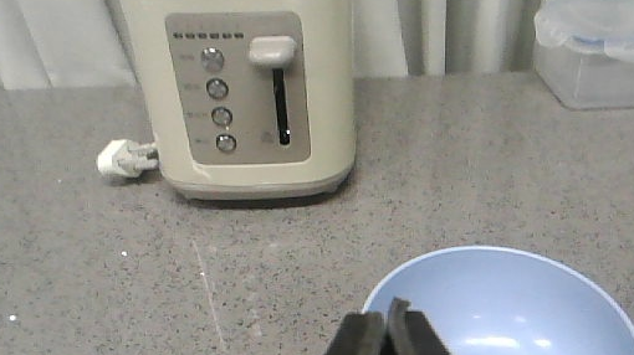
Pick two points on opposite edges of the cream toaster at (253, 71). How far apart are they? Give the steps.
Physical size ≈ 14.3 cm
Opposite edges: (137, 71), (352, 71)
Size in pixels = 352 - 137 = 215 px
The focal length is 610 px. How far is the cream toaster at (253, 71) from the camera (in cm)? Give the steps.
Distance = focal length · physical size / size in pixels = 610 · 14.3 / 215 = 40.6 cm
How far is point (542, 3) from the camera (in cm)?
66.4
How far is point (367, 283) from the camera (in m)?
0.402
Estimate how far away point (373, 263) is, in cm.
41.8
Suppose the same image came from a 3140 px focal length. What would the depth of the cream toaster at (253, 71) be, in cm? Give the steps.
Distance = focal length · physical size / size in pixels = 3140 · 14.3 / 215 = 208.8 cm
